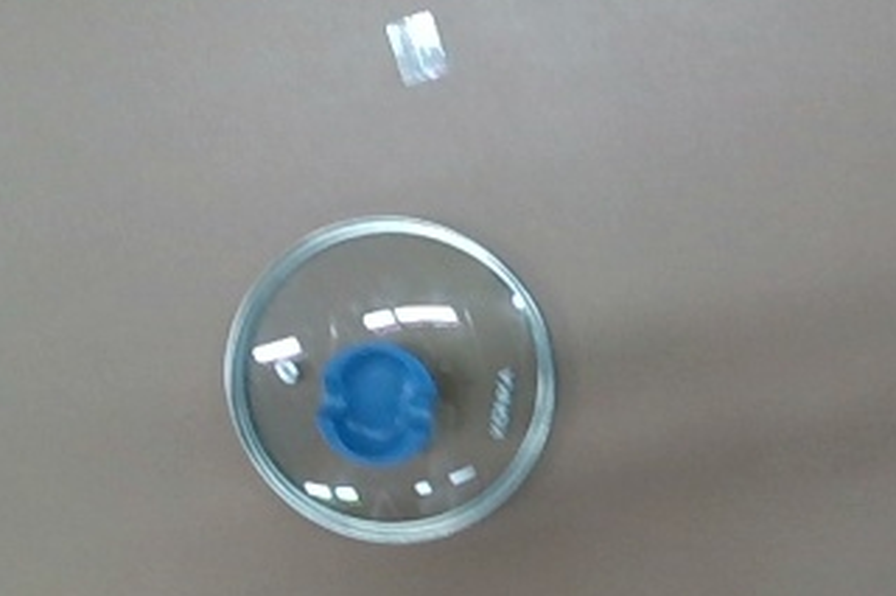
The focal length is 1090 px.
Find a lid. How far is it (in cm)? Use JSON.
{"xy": [387, 362], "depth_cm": 52.1}
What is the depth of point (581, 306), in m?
0.564
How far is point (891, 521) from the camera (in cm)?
57.6
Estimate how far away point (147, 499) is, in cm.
58.3
